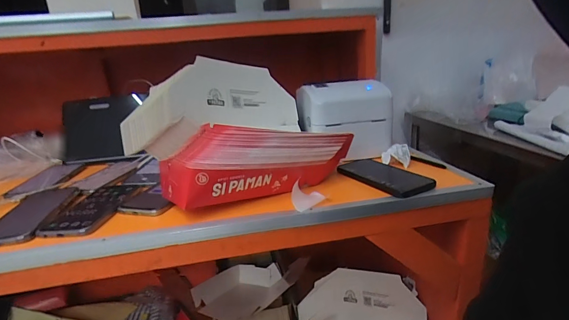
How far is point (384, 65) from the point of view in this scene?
3.446ft

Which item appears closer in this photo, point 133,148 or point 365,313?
point 133,148

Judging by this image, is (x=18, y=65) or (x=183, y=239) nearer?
(x=183, y=239)

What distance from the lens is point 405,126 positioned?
1196 mm

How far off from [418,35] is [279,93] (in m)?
0.672

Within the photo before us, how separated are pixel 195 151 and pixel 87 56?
570mm

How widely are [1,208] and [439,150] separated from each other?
1.209 meters

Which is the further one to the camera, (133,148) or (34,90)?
(34,90)

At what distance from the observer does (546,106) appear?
75.3 centimetres

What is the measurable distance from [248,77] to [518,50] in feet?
2.943

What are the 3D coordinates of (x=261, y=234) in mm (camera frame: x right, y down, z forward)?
(-32, 106, 471)

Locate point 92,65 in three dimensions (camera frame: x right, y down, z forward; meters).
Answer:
(-0.496, -0.244, 0.860)

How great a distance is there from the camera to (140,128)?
1.680 feet

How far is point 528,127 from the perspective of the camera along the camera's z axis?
2.477 feet

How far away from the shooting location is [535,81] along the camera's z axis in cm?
103.0

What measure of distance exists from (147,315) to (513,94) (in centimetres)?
137.4

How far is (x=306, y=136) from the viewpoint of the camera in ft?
1.752

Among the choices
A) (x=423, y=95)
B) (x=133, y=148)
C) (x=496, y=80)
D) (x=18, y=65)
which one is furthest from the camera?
(x=423, y=95)

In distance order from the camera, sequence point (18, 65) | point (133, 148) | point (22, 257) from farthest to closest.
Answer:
point (18, 65)
point (133, 148)
point (22, 257)

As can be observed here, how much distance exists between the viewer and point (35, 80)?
0.853 m

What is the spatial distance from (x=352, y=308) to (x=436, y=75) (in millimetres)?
860

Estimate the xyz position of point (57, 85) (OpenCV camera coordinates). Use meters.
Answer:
(-0.606, -0.199, 0.890)

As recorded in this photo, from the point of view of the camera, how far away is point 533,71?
1026 millimetres
